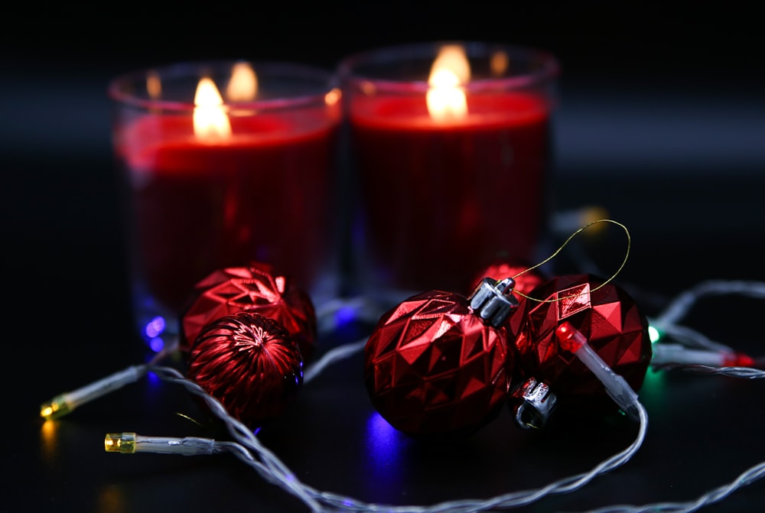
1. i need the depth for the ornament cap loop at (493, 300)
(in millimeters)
397 millimeters.
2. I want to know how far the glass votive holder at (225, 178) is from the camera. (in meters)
0.478 meters.
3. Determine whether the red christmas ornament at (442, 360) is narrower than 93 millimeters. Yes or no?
Yes.
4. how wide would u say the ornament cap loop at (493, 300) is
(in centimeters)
1.1 centimeters.
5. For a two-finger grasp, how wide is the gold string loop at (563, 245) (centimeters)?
1.6 centimeters.
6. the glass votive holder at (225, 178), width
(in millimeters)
79 millimeters.
